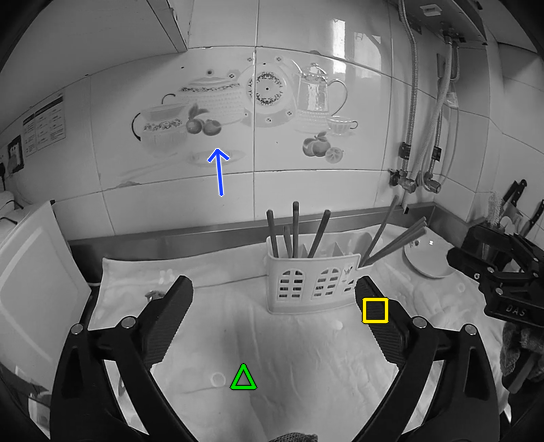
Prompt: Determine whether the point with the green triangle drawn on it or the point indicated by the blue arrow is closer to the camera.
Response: The point with the green triangle drawn on it.

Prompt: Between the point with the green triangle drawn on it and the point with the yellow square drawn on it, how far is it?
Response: ~0.274 meters.

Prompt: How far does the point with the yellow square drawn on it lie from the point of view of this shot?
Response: ~0.088 meters.

